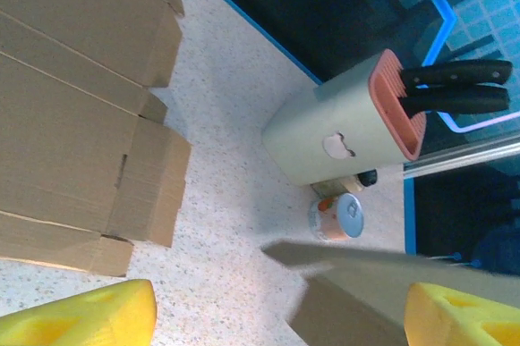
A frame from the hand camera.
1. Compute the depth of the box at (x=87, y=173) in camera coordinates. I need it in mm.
The camera is 357 mm from the box at (x=87, y=173).
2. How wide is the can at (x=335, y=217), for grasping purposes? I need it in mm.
Approximately 93 mm.
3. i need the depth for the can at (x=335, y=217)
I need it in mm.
Maybe 555 mm.
